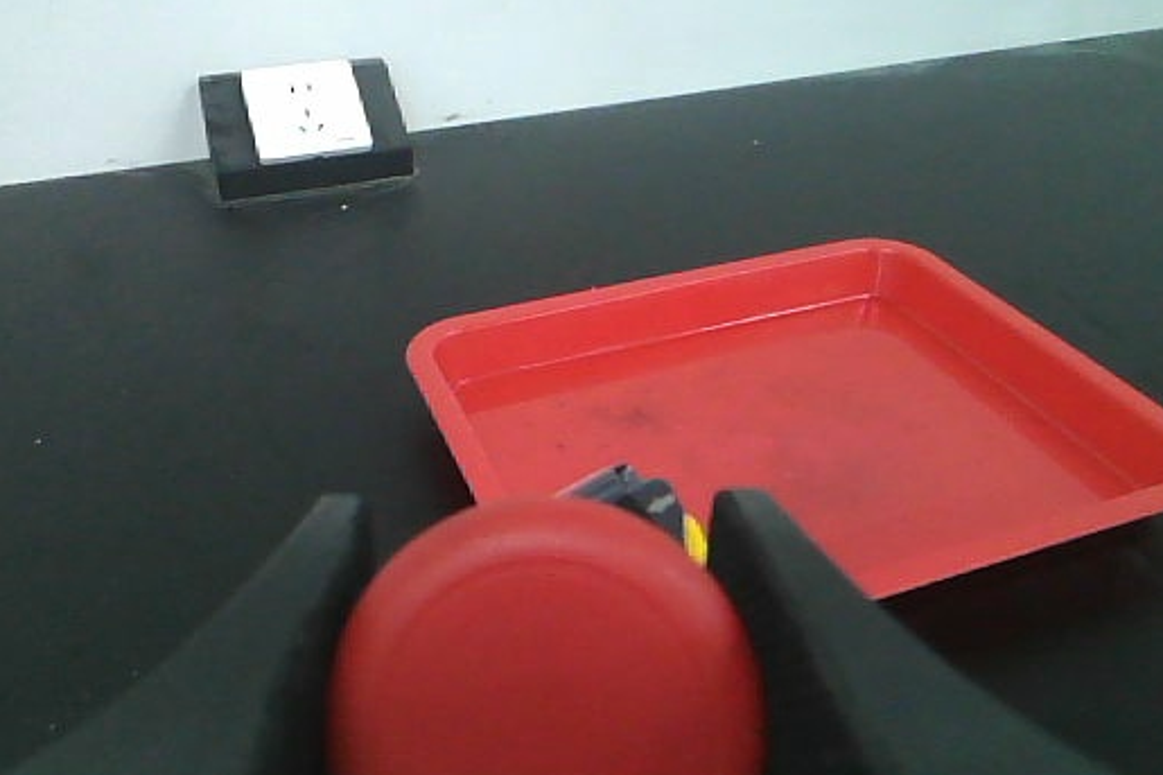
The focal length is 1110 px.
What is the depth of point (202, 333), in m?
0.670
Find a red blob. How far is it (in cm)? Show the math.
Pixel: (545, 706)
Edges: (330, 690), (759, 690)
Apparent size = 759 - 330 = 429 px
Real size ≈ 3.6 cm
Depth = focal length * real size / apparent size = 1110 * 3.6 / 429 = 9.3 cm
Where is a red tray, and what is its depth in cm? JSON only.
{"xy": [938, 439], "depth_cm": 57.3}
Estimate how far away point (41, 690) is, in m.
0.440
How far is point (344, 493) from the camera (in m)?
0.540
